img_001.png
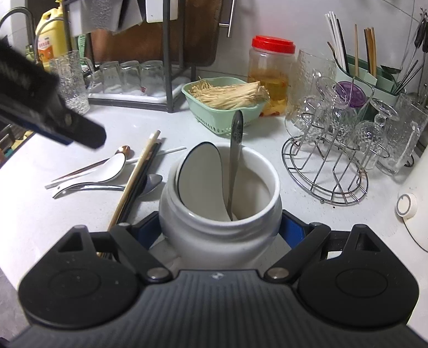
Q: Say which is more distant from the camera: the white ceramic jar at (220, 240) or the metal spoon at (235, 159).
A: the metal spoon
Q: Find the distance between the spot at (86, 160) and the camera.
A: 30.2 cm
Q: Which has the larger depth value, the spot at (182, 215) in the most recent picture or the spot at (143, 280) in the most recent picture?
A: the spot at (182, 215) in the most recent picture
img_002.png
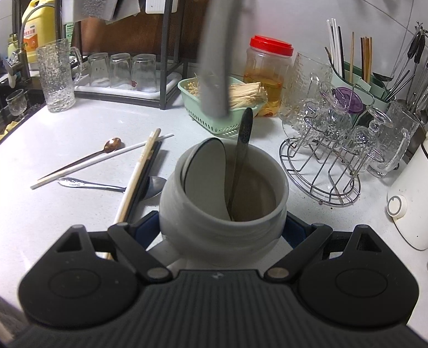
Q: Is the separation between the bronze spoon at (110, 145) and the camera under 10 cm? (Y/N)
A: N
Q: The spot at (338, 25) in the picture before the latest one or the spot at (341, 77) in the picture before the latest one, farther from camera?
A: the spot at (341, 77) in the picture before the latest one
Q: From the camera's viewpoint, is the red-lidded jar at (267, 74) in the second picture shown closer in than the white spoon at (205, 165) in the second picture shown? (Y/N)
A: N
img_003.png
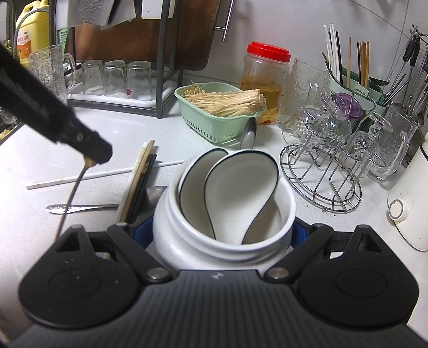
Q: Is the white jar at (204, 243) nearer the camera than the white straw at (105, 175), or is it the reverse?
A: the white jar
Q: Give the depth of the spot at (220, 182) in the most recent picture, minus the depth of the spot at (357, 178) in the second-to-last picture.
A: -22.2 cm
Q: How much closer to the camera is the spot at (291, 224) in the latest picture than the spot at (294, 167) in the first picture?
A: 21.4 cm
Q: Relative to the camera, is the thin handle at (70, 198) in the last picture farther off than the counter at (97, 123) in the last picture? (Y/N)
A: N
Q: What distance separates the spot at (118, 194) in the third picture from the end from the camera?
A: 25.9 cm
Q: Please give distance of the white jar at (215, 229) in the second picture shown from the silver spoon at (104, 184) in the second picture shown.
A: 21.3 cm
